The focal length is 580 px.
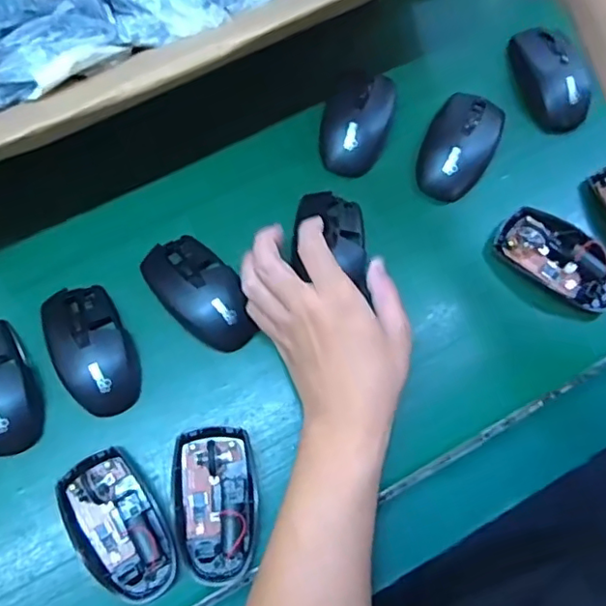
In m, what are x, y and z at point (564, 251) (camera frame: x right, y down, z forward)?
(0.214, -0.042, 0.486)

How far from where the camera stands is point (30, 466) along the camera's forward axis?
0.419 m

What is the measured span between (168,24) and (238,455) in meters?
0.319

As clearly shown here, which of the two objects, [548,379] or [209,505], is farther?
[548,379]

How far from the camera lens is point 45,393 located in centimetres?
44.2

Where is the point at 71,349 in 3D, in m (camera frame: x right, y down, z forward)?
(-0.171, 0.034, 0.422)

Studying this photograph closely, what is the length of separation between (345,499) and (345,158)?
0.910 feet

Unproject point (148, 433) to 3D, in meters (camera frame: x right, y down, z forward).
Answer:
(-0.119, 0.100, 0.441)

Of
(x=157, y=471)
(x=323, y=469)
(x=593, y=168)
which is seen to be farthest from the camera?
(x=593, y=168)

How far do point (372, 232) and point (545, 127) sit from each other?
0.179m

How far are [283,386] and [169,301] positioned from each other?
0.359 feet

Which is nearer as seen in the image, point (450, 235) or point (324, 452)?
point (324, 452)

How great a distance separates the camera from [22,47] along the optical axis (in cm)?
39.6

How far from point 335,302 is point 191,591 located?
22.3cm

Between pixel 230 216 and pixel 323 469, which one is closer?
pixel 323 469

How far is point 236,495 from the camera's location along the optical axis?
42.0 cm

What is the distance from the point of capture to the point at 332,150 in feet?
1.633

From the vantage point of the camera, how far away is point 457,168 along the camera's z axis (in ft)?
1.607

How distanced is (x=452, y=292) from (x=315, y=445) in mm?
240

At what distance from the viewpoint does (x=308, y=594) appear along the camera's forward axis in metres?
0.353

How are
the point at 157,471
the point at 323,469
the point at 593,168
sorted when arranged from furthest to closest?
the point at 593,168
the point at 157,471
the point at 323,469

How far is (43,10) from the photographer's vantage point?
1.309 ft

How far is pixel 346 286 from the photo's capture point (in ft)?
1.316
